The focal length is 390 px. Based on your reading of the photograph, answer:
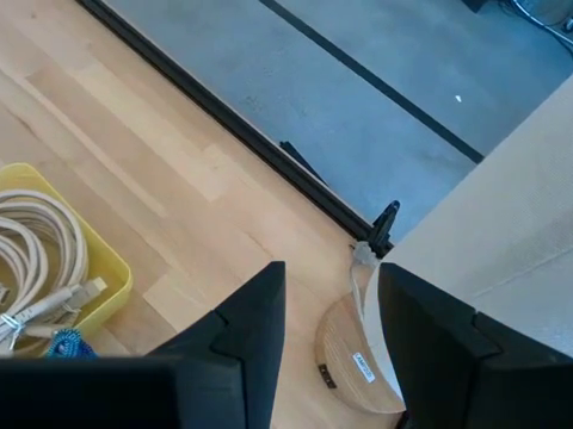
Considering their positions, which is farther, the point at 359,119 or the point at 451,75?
the point at 451,75

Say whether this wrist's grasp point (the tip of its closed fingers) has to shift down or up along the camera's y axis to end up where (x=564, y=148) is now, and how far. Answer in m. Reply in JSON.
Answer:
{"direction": "up", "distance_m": 0.041}

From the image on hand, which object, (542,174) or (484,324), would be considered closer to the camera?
(484,324)

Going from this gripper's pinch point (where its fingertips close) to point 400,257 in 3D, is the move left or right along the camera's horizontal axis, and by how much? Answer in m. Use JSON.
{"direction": "right", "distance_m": 0.067}

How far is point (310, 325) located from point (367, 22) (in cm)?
205.7

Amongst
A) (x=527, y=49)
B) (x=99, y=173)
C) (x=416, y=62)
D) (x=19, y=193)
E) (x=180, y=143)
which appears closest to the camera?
(x=19, y=193)

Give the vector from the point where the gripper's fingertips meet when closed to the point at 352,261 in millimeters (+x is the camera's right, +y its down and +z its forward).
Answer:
(74, 44, 404)

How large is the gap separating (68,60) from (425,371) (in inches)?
25.65

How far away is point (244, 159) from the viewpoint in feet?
1.81

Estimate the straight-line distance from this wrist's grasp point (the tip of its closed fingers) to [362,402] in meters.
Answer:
0.36

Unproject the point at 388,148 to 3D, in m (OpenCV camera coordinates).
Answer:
(0.461, -0.299, 1.730)

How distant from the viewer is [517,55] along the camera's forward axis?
2.25 metres

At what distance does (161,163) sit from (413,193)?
1331mm

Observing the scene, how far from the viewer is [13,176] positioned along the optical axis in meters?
0.42

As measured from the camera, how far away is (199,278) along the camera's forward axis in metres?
0.47

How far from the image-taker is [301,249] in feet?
1.67

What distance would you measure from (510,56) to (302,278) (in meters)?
2.40

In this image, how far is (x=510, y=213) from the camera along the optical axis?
16.1 centimetres

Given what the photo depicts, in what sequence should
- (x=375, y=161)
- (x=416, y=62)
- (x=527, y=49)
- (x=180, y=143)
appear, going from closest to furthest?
(x=180, y=143), (x=375, y=161), (x=416, y=62), (x=527, y=49)

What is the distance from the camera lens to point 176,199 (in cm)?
50.6

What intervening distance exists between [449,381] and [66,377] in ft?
0.20

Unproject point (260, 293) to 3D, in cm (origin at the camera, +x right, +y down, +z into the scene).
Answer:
(-0.5, 1.7, 8.2)

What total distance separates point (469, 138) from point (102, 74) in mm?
1751

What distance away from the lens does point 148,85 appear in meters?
0.57

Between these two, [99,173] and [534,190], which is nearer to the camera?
[534,190]

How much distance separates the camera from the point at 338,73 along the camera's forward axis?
6.154ft

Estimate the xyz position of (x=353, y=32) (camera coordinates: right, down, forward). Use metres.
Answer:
(0.359, -0.966, 2.033)
